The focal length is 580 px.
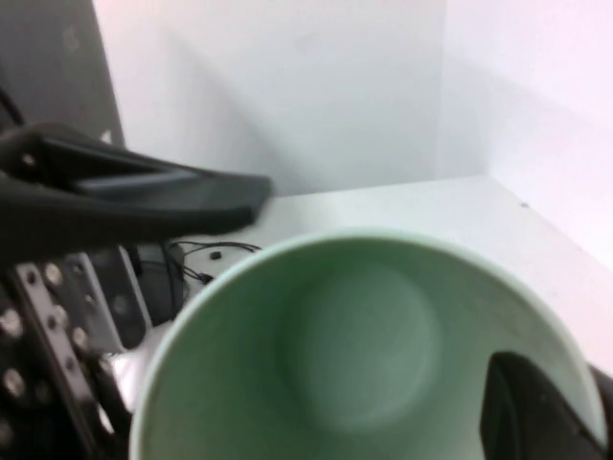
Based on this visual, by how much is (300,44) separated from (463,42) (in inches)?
8.87

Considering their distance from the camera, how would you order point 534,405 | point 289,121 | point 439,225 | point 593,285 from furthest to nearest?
point 289,121 > point 439,225 > point 593,285 > point 534,405

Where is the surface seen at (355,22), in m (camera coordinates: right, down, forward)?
(0.080, -0.302, 0.818)

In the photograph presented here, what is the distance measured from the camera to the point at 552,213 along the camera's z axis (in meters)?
0.697

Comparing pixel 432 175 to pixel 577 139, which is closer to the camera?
pixel 577 139

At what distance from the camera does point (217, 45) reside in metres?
0.806

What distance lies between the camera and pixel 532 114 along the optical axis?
0.696 metres

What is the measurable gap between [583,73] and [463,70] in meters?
0.232

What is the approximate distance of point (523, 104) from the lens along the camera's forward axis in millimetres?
708

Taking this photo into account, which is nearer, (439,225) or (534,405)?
(534,405)

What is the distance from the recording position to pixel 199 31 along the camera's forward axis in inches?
31.24

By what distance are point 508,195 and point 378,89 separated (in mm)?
247

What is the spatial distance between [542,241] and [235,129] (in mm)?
456

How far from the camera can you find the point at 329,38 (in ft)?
2.702

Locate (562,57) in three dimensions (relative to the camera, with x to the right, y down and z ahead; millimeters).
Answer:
(284, -193, 628)

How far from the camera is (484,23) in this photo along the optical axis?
75.0 cm

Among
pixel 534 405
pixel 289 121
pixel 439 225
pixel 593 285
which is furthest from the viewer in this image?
pixel 289 121

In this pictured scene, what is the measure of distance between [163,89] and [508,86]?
0.465m

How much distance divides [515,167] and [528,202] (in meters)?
0.048

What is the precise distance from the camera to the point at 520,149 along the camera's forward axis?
0.731 metres

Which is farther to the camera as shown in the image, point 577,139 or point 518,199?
point 518,199

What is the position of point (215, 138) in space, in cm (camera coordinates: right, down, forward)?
(-12.5, -14.9, 87.3)

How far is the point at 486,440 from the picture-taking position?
0.370 ft
